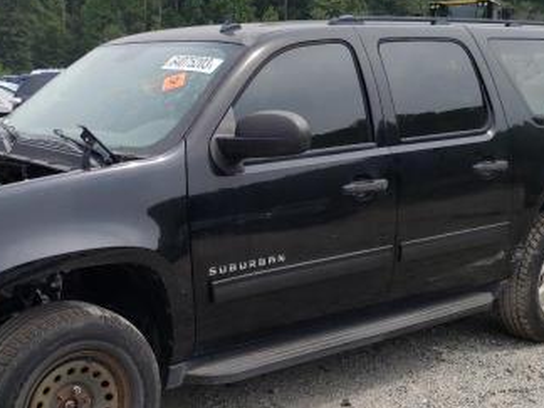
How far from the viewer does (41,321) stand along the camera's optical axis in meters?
3.24

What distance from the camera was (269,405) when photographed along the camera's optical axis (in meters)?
4.41

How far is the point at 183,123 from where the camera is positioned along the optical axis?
373 cm

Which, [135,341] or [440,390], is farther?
[440,390]

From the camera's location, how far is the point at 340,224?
4.13 meters

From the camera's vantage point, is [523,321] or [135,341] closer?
[135,341]

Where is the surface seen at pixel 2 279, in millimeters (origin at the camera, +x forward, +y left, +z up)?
(3122, 1026, -285)

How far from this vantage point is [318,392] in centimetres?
460

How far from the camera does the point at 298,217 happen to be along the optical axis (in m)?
3.95

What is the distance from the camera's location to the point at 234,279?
148 inches

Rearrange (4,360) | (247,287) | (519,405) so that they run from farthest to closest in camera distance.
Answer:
(519,405)
(247,287)
(4,360)

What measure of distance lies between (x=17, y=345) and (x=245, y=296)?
1103mm

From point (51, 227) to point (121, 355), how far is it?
1.99 ft

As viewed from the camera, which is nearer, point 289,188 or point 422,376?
point 289,188

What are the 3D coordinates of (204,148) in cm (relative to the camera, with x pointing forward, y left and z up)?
(368, 30, 24)

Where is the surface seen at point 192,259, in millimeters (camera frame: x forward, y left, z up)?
(3619, 345, -239)

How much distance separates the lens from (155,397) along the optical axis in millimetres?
3532

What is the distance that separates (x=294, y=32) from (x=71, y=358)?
1.91 meters

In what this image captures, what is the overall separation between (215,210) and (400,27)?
5.47ft

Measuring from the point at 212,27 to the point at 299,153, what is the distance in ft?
3.32

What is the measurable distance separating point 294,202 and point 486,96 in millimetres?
1598

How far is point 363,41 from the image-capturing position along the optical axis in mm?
4418

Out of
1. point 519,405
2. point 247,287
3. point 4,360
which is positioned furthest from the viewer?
point 519,405
